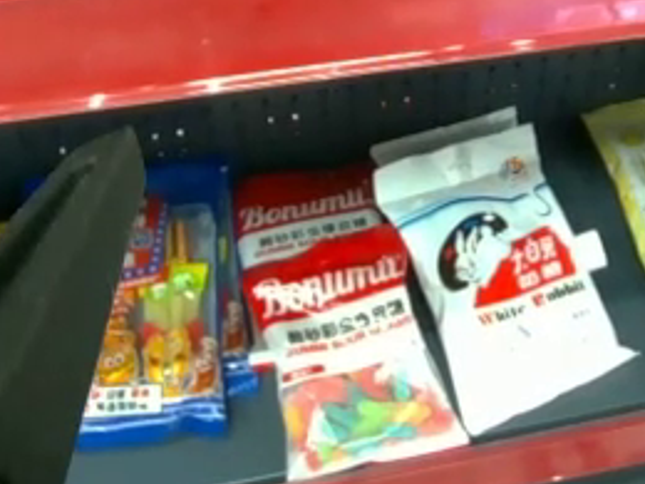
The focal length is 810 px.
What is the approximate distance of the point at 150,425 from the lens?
0.57 m

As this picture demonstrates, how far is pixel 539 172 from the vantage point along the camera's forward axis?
0.65 metres

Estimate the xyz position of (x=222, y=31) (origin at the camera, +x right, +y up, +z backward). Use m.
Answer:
(-0.029, 0.062, -0.237)

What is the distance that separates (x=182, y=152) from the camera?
0.72m

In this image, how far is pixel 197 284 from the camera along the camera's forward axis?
24.89 inches

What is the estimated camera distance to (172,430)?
578mm

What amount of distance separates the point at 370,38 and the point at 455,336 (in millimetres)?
387

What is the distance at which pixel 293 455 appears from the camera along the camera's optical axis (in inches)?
22.55

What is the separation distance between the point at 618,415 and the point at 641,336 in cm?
6.9

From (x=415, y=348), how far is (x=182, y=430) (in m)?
0.17

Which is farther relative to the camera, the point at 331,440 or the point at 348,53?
the point at 331,440

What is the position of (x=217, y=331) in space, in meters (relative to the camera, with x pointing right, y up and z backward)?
(-0.076, -0.066, -0.612)

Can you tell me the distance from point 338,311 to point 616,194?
276mm

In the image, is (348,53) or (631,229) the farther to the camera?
(631,229)

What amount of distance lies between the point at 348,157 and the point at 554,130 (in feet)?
0.64

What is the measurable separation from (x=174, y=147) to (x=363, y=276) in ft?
0.72

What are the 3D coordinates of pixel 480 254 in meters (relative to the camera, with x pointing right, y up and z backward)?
(0.122, -0.010, -0.610)

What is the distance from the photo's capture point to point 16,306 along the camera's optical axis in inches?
3.71

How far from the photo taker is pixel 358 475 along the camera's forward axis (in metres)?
0.57

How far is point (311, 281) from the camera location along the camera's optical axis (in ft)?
2.00
